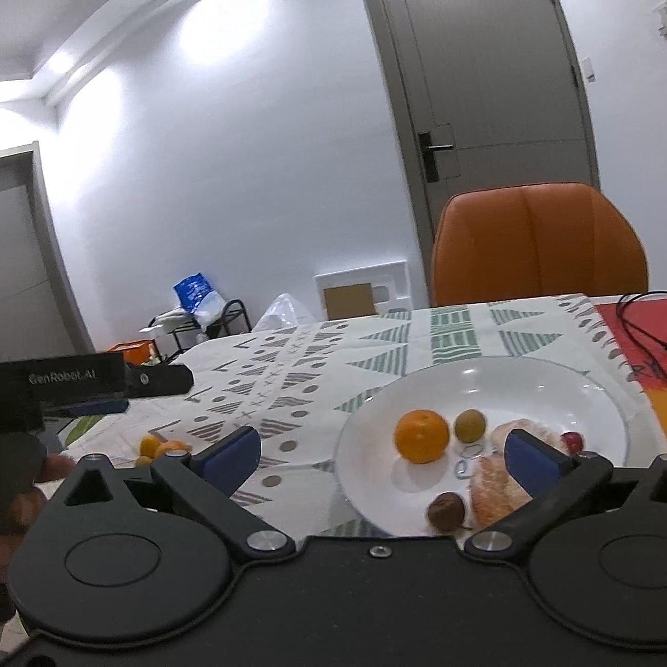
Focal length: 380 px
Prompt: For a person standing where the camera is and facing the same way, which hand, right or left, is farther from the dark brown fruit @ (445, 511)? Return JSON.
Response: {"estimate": "left"}

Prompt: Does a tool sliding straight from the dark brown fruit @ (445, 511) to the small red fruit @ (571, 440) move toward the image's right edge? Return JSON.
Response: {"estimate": "yes"}

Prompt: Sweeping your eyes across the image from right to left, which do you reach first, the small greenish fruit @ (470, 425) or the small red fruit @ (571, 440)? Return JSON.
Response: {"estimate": "the small red fruit"}

